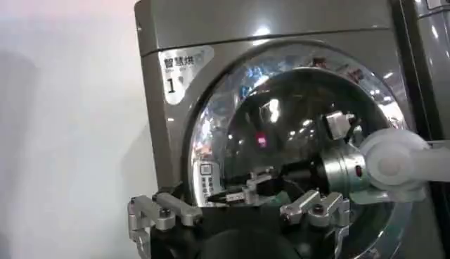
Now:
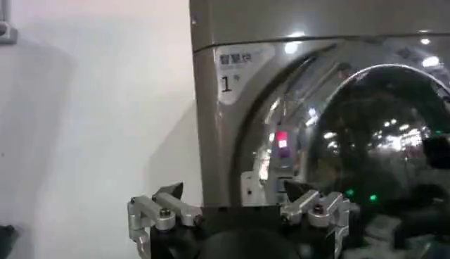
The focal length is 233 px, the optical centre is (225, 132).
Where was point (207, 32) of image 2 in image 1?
[152, 37]
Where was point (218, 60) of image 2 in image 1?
[163, 64]
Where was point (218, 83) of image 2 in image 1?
[164, 85]
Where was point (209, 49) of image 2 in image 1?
[154, 54]
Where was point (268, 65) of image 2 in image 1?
[208, 66]
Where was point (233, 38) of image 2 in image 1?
[175, 42]
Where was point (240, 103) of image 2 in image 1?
[185, 102]
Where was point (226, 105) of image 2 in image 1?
[172, 105]
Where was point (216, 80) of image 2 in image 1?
[163, 82]
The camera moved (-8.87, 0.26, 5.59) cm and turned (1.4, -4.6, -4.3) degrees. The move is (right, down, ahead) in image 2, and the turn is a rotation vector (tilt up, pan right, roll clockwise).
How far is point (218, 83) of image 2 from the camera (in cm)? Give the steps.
Same point in image 1: (164, 85)
Lens distortion: small
Without the rotation = (164, 85) rotated by (-1.4, 4.6, 4.3) degrees = (187, 88)
Disparity in x = 187 - 218 = -31 px
Pixels from centre = 187 - 225 = -38 px
Depth = (focal length * move right - pixels from centre * move ahead) / disparity = (233 * (-8.87) - (-38) * 5.59) / (-31) = (-2066.71 - (-212.42)) / (-31) = -1854.29 / (-31) = 59.8 cm
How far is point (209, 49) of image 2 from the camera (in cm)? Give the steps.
Same point in image 1: (154, 54)
Lens distortion: small
Without the rotation = (154, 54) rotated by (-1.4, 4.6, 4.3) degrees = (180, 57)
Disparity in x = 180 - 209 = -29 px
Pixels from centre = 180 - 225 = -45 px
Depth = (focal length * move right - pixels from centre * move ahead) / disparity = (233 * (-8.87) - (-45) * 5.59) / (-29) = (-2066.71 - (-251.55)) / (-29) = -1815.16 / (-29) = 62.6 cm
